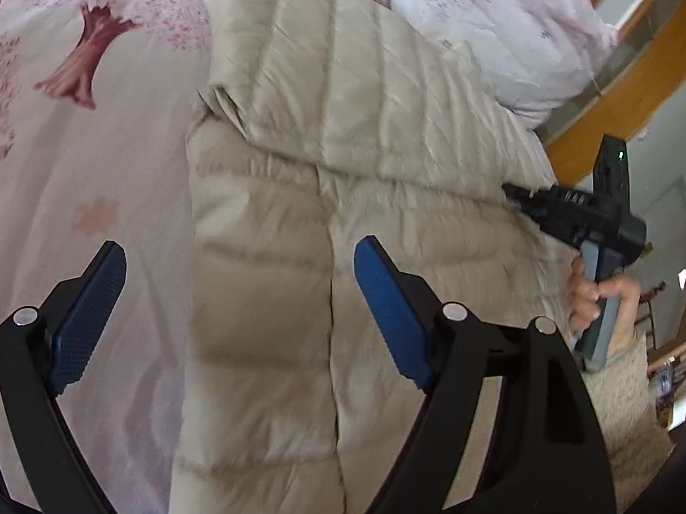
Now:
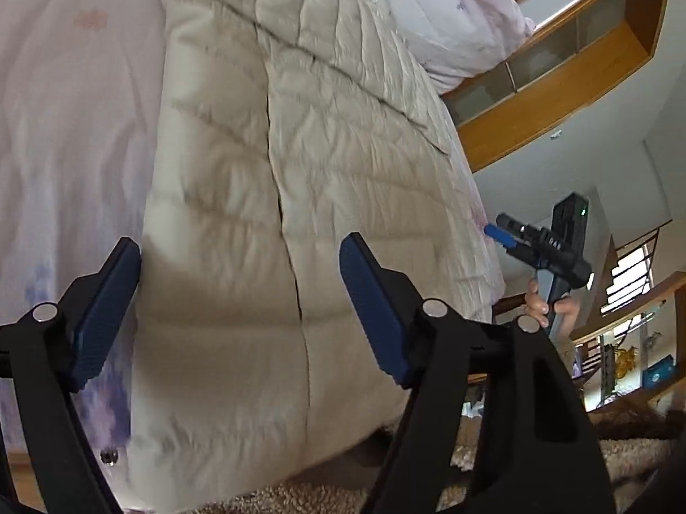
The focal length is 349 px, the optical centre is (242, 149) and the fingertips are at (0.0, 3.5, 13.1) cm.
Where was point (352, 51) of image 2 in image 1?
[445, 156]
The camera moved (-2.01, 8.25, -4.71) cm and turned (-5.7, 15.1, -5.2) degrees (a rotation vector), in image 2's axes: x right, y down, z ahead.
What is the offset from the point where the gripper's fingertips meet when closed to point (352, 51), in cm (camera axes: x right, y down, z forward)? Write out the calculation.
Match in image 1: (445, 156)
Lens distortion: too large to triangulate
Depth ≈ 31.3 cm
Right of the camera ≈ 10.6 cm
Down from the camera ≈ -9.4 cm
Offset = (right, down, depth) - fingertips = (10.6, -9.4, 31.3) - (0.0, 3.5, 13.1) = (10.6, -12.9, 18.2) cm
Would the fingertips close on that exact spot? no
